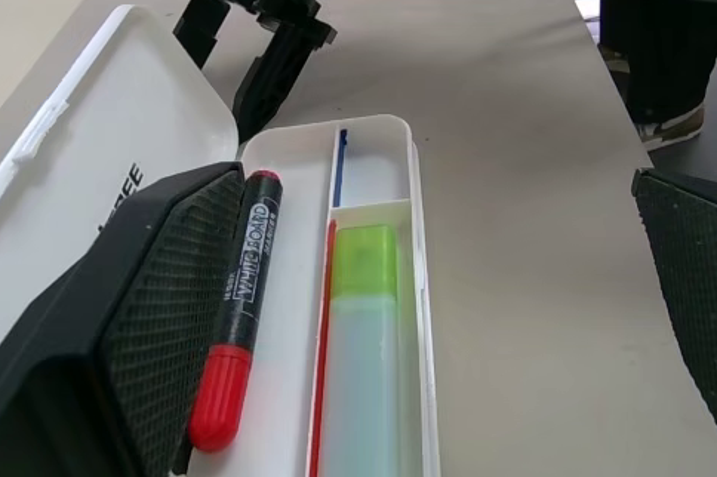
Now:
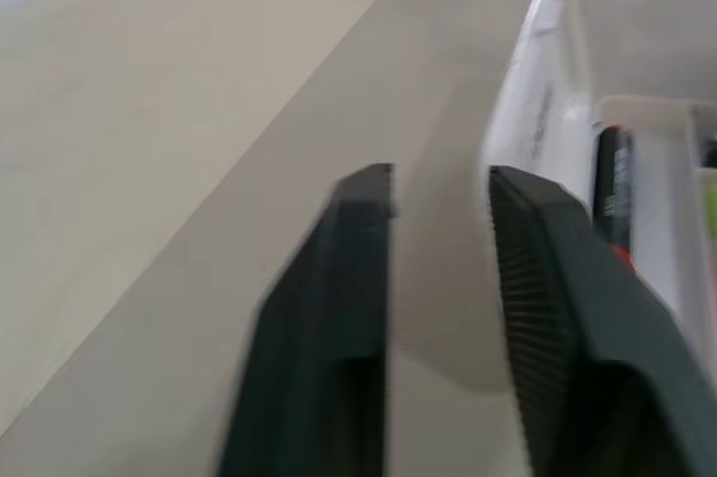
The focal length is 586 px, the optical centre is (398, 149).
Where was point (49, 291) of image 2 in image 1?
out of view
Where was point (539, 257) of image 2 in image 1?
on the gripper
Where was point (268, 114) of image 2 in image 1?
out of view
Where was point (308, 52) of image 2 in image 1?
out of view
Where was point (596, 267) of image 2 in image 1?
on the gripper
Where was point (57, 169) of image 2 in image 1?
out of view
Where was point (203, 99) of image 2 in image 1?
out of view
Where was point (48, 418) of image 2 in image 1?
out of view
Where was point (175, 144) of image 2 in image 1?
out of view
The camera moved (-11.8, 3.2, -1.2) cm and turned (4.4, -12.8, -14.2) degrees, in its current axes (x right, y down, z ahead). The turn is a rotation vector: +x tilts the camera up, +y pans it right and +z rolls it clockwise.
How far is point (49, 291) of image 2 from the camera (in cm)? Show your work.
Same point in image 1: out of view, so can't triangulate
Depth ≈ 26.4 cm
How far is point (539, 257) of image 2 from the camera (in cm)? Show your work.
Same point in image 1: it moves with the camera, so can't triangulate
Depth ≈ 7.0 cm
